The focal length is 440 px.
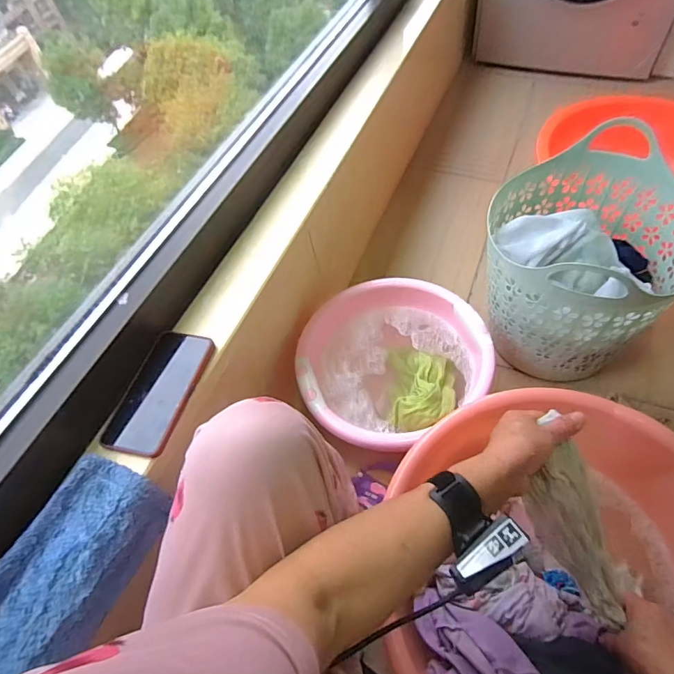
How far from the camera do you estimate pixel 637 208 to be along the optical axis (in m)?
0.773

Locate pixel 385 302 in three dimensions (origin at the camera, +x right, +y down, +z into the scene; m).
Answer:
(0.104, -0.064, 0.863)

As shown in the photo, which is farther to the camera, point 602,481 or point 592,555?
point 602,481

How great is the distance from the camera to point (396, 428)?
73.8 cm

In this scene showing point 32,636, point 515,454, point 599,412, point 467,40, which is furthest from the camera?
point 467,40

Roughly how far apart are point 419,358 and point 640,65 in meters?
1.436

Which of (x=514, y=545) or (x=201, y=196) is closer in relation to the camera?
(x=514, y=545)

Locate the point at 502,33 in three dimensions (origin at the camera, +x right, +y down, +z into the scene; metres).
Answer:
(0.585, -1.037, 1.502)

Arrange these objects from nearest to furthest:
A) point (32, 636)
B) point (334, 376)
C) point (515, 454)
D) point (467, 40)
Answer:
point (515, 454)
point (32, 636)
point (334, 376)
point (467, 40)

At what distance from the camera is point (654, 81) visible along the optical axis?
1.430 m

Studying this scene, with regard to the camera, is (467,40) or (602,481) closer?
(602,481)

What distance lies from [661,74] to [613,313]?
136.8 cm

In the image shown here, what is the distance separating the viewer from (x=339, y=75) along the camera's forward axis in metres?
0.936

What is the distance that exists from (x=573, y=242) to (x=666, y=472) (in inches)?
15.40

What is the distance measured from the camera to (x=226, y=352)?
618mm

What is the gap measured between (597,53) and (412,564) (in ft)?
5.791

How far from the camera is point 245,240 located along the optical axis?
2.394 feet

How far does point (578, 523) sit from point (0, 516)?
23.43 inches

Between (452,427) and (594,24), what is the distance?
150.6 cm

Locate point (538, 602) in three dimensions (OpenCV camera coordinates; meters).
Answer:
(0.258, 0.337, 0.506)

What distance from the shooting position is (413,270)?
1.051 metres

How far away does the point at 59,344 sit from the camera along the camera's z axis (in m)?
0.556

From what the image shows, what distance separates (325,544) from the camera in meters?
0.337
